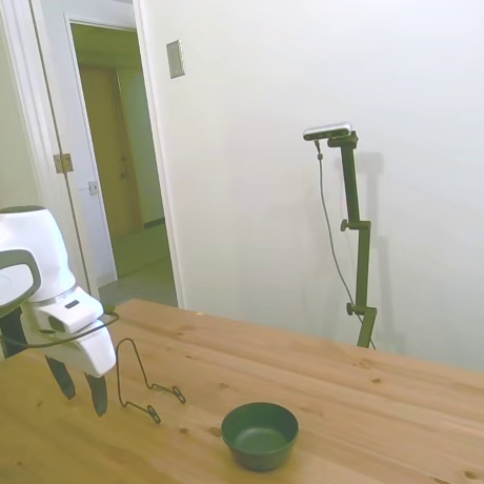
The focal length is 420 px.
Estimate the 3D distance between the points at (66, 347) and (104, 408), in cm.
12.8
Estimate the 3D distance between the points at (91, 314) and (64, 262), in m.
0.085
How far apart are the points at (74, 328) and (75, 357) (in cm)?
7.6
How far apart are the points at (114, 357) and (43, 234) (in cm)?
20.7
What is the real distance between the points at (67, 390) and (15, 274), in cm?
29.0
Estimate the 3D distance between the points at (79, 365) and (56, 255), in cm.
17.4
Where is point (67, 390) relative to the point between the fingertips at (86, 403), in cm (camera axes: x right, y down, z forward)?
-3.7, -1.6, 1.6
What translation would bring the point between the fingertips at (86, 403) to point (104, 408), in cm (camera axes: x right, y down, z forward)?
3.7, -0.2, -3.0
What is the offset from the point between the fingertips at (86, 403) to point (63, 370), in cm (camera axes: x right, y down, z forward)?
-4.2, -5.4, 0.6
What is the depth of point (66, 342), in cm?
63.7
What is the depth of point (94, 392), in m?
0.655
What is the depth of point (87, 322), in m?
0.594
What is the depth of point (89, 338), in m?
0.593
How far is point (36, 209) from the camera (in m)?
0.578
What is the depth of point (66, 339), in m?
0.633
